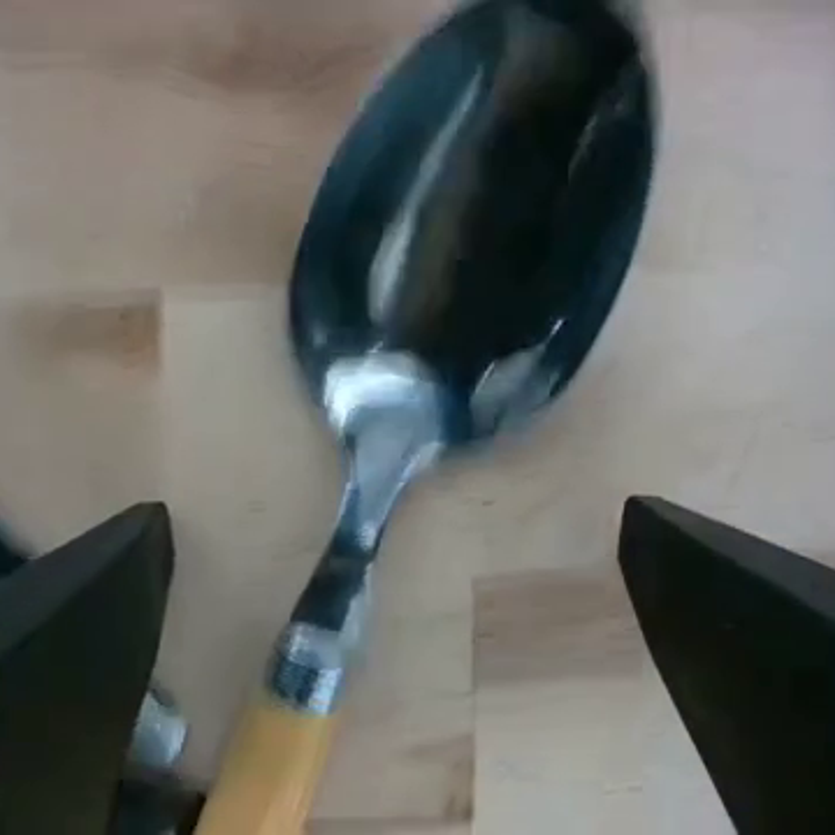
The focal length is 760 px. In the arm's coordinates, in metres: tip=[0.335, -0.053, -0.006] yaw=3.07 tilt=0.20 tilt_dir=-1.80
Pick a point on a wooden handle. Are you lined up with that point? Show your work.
Wooden handle: at (260, 799)
Going straight down, the gripper lands at: (412, 531)
Gap right in the image ≈ -0.022 m
Gap up in the image ≈ -0.040 m
Image right, in the arm's axes = (cos(yaw), sin(yaw)) = (cos(3.07), sin(3.07)) = (-0.997, 0.072)
Image up, in the arm's axes = (-sin(yaw), cos(yaw)) = (-0.072, -0.997)
Move = gap right × image right + gap up × image up = -0.022 × (-0.997, 0.072) + (-0.040) × (-0.072, -0.997) = (0.025, 0.038) m
Target = tip + move = (0.335, -0.053) + (0.025, 0.038) = (0.360, -0.015) m
Distance to move = √(0.025² + 0.038²) = 0.045 m
Lined up (within 0.02 m)? 0.045 ≥ 0.02, so no
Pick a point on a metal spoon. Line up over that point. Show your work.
Metal spoon: at (472, 230)
Going straight down, the gripper lands at: (412, 531)
Gap right in the image ≈ 0.007 m
Gap up in the image ≈ 0.044 m
Image right, in the arm's axes = (cos(yaw), sin(yaw)) = (cos(3.07), sin(3.07)) = (-0.997, 0.072)
Image up, in the arm's axes = (-sin(yaw), cos(yaw)) = (-0.072, -0.997)
Move = gap right × image right + gap up × image up = 0.007 × (-0.997, 0.072) + 0.044 × (-0.072, -0.997) = (-0.010, -0.043) m
Target = tip + move = (0.335, -0.053) + (-0.010, -0.043) = (0.325, -0.096) m
Distance to move = √((-0.010)² + (-0.043)²) = 0.044 m
Lined up before the move (within 0.02 m)? 0.044 ≥ 0.02, so no
